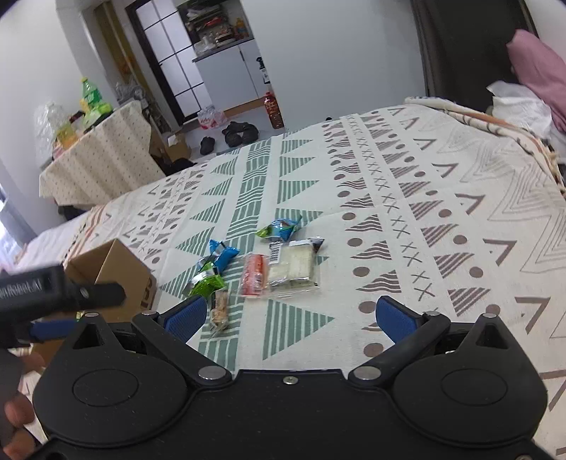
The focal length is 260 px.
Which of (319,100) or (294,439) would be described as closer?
(294,439)

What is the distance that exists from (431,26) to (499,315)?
60.8 cm

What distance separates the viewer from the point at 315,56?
1.229 meters

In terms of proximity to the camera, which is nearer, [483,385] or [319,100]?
[483,385]

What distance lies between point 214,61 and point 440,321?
2.787 meters

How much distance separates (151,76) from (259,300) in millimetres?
3437

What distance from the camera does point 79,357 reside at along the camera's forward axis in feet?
0.157

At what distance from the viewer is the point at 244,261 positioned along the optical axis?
340 millimetres

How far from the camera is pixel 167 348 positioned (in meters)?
0.064

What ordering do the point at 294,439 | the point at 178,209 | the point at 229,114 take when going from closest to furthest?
1. the point at 294,439
2. the point at 178,209
3. the point at 229,114

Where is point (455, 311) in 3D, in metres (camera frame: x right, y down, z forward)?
(0.149, 0.071, 0.197)

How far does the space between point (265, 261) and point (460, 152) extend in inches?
13.29

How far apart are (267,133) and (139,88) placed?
2030mm

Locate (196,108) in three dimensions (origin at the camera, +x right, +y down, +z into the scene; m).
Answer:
(-1.191, -1.565, 2.931)

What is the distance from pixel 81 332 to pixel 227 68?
2741 mm

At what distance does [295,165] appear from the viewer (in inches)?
19.00

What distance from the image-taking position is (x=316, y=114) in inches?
58.41

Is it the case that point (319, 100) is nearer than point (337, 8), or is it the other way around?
point (337, 8)

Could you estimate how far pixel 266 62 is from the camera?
4.200ft

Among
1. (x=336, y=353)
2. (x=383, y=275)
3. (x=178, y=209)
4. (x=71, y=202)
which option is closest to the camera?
(x=336, y=353)

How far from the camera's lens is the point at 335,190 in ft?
1.255

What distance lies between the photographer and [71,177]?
743 millimetres

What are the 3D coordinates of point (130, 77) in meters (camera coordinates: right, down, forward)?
(-1.962, -1.903, 2.376)
